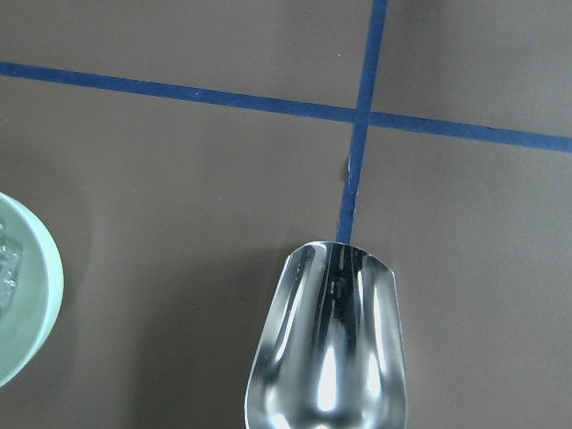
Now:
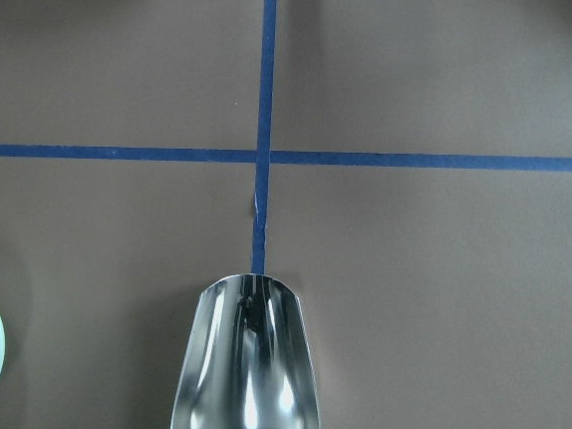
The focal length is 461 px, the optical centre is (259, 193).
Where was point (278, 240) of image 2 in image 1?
[369, 210]
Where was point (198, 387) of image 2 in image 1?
[276, 358]
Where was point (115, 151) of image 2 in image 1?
[198, 92]
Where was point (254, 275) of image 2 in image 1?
[343, 245]
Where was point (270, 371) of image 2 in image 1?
[355, 349]
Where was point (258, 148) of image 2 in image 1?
[358, 106]
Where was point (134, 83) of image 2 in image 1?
[226, 20]
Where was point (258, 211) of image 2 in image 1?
[350, 175]
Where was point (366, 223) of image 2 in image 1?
[468, 202]
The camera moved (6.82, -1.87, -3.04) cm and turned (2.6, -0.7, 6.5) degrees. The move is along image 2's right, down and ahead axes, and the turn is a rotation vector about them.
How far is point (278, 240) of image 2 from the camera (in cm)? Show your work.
In image 1: (369, 210)
Lens distortion: small
Without the rotation = (369, 210) rotated by (-2.6, 0.7, -6.5) degrees = (378, 218)
Parallax in x = 378 − 278 = 100 px
Pixels from centre = 378 − 259 = 119 px
Depth = (focal length × move right − pixels from centre × move ahead) / parallax = (461 × 6.82 − 119 × (-3.04)) / 100 = (3144.02 − (-361.76)) / 100 = 3505.78 / 100 = 35.1 cm
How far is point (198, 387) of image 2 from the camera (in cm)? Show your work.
In image 1: (276, 358)
Lens distortion: small
Without the rotation = (276, 358) rotated by (-2.6, 0.7, -6.5) degrees = (302, 379)
Parallax in x = 302 − 198 = 104 px
Pixels from centre = 302 − 259 = 43 px
Depth = (focal length × move right − pixels from centre × move ahead) / parallax = (461 × 6.82 − 43 × (-3.04)) / 104 = (3144.02 − (-130.72)) / 104 = 3274.74 / 104 = 31.5 cm
